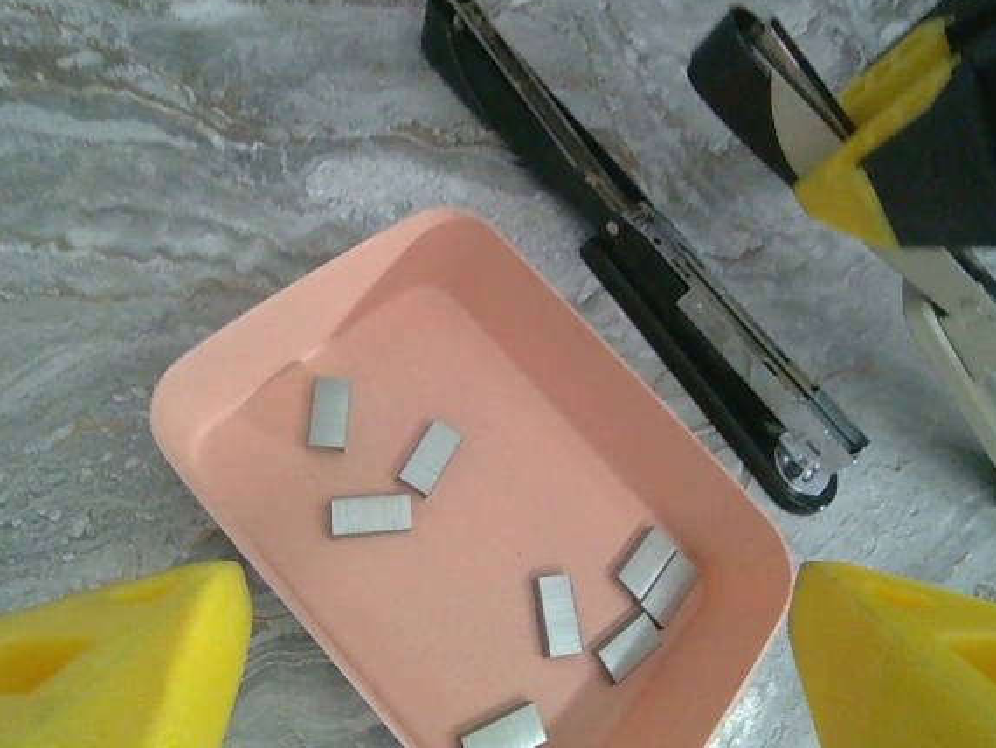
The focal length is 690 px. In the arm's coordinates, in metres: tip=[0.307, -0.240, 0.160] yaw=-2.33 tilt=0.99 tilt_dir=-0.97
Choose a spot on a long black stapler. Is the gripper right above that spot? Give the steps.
Long black stapler: pixel (642, 264)
Where the gripper would land: (378, 668)
Error right in the image ≈ 0.094 m
Error up in the image ≈ 0.160 m
Image right, in the arm's axes = (cos(yaw), sin(yaw)) = (cos(-2.33), sin(-2.33)) = (-0.688, -0.725)
Image up, in the arm's axes = (-sin(yaw), cos(yaw)) = (0.725, -0.688)
Move = error right * image right + error up * image up = 0.094 * (-0.688, -0.725) + 0.160 * (0.725, -0.688) = (0.051, -0.178) m
New position = tip + move = (0.307, -0.240) + (0.051, -0.178) = (0.358, -0.418) m
Length of the move = sqrt(0.051^2 + (-0.178)^2) = 0.185 m
Lined up (within 0.02 m)? 0.185 >= 0.02, so no
